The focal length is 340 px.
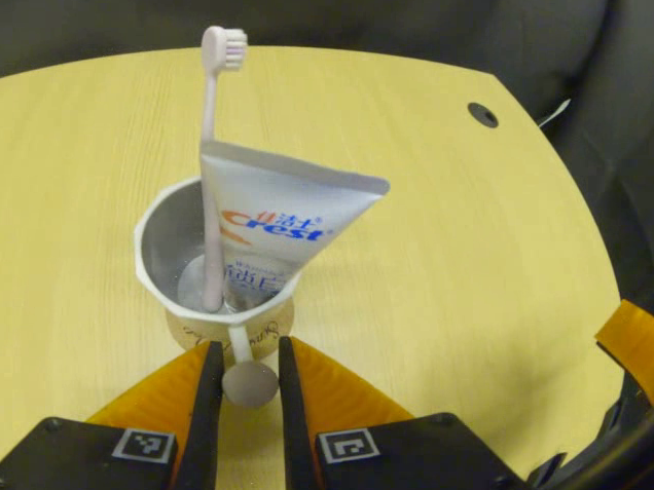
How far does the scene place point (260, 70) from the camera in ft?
1.49

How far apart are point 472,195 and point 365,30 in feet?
1.24

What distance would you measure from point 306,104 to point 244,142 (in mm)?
131

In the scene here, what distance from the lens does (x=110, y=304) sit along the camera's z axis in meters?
0.26

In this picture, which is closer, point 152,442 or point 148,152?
point 152,442

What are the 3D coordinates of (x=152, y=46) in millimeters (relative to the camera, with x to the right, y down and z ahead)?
(-278, -383, 397)

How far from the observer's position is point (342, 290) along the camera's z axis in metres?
0.34

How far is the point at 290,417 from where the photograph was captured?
0.307ft

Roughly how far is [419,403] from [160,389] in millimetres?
293

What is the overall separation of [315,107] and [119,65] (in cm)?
35.4

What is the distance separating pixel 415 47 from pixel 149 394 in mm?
708

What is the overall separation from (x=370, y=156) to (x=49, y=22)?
1.959 ft

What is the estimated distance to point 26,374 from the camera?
0.20m

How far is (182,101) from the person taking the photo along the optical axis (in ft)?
1.27

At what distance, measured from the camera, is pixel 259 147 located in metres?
0.39

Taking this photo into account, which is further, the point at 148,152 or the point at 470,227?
the point at 470,227

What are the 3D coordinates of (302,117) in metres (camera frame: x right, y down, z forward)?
(-0.028, -0.202, 0.426)

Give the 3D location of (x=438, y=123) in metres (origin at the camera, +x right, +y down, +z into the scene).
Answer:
(0.199, -0.218, 0.494)

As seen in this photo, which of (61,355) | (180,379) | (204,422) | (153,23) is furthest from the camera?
(153,23)

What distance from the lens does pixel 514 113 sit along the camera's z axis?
1.937ft

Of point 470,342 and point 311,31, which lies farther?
point 311,31

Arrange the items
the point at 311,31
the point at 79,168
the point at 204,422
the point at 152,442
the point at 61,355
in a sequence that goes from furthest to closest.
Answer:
1. the point at 311,31
2. the point at 79,168
3. the point at 61,355
4. the point at 204,422
5. the point at 152,442

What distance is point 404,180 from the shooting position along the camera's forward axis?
419 millimetres
